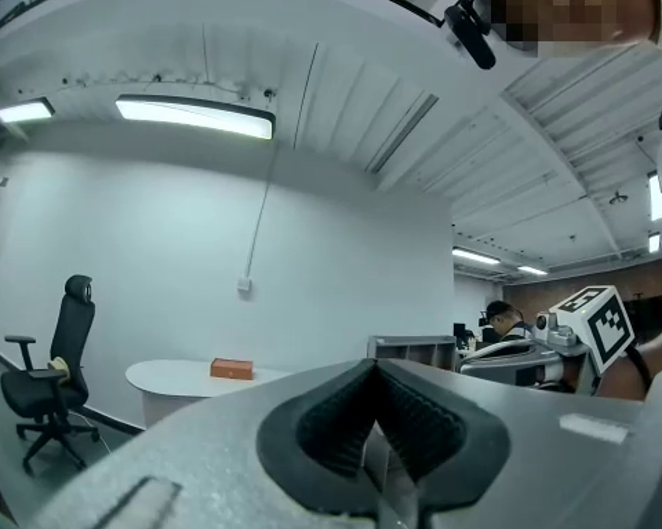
distance from camera to the surface at (218, 150)?
=> Approximately 5.3 feet
Estimate depth: the surface at (232, 211).
=> Approximately 5.2 feet
Is the surface at (499, 400) farther from the camera than the surface at (261, 254), or is it the other way around?
=> The surface at (261, 254)
What is the distance between the camera and the surface at (389, 339)?
=> Approximately 5.4 feet
Looking at this photo, what's the depth of the surface at (397, 261)?
=> Approximately 6.0 feet
